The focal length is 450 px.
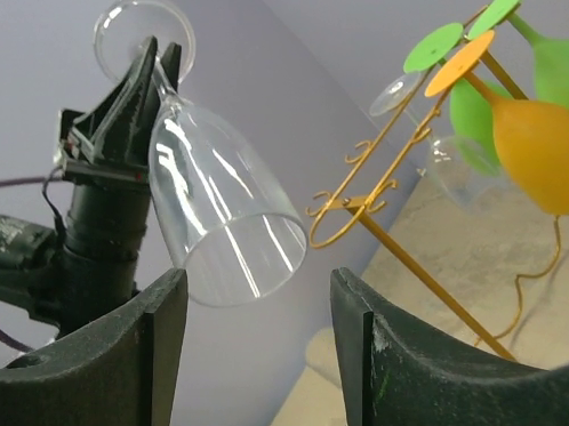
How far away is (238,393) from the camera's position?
33.93 inches

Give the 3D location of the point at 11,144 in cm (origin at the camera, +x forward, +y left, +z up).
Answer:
(74.2, 46.5, 11.7)

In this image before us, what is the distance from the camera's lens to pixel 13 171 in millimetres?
739

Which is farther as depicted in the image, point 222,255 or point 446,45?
point 446,45

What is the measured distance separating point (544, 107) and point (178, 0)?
2.393 ft

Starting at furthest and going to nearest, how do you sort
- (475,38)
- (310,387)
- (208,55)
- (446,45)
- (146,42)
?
1. (208,55)
2. (310,387)
3. (446,45)
4. (475,38)
5. (146,42)

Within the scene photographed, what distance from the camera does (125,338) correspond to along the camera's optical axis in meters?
0.085

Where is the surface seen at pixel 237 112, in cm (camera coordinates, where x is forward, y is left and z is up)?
(92.5, 9.8, 20.5)

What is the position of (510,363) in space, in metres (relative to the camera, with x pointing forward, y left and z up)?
(0.073, -0.036, -0.024)

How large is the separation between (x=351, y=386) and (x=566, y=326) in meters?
0.550

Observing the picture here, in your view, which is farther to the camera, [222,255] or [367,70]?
[367,70]

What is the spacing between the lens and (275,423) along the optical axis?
2.746ft

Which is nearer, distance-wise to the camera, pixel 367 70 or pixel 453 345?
pixel 453 345

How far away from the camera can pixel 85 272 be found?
31.7 cm

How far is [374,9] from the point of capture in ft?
2.745

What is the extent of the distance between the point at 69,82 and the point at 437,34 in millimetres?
618

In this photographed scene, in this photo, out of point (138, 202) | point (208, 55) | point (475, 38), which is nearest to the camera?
point (138, 202)

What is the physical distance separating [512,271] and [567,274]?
0.081 meters

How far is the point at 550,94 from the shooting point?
43.8 cm

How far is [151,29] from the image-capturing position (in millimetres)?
289

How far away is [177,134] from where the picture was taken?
0.672 feet

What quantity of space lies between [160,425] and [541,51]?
47.8cm

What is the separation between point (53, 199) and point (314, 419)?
0.594m
